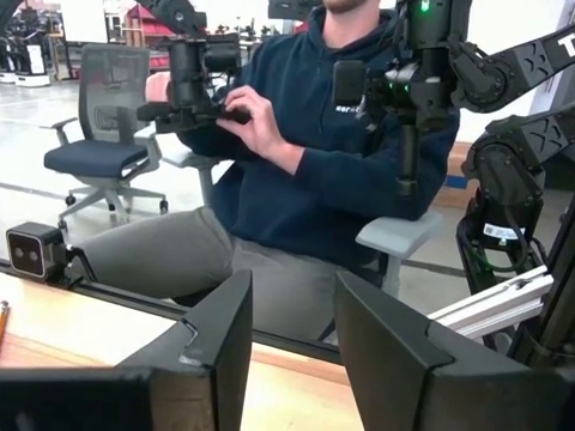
Of the two, the spot at pixel [89, 352] and the spot at pixel [71, 290], which is closest to the camera?

The spot at pixel [89, 352]

Looking at this photo, is the spot at pixel [483, 280] farther from the camera than the spot at pixel [458, 345]? Return a boolean.

True

So how far away from us is the spot at pixel [252, 126] in this picture? No need to be exact. Spell it out.

Twenty-two inches

Please tell me the depth of the spot at pixel [60, 277] as seen from the camera. No need to be exact. Spell it out.

Fifteen inches

